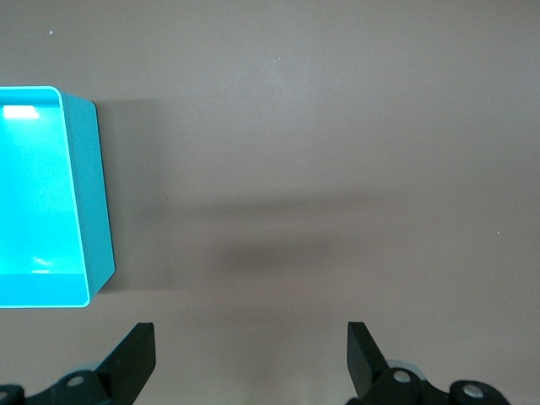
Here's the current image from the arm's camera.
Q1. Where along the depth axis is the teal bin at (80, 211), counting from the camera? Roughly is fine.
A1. 47 centimeters

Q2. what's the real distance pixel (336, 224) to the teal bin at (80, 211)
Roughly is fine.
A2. 40 centimeters

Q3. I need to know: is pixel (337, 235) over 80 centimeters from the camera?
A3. no

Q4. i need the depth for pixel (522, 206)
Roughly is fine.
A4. 55 centimeters

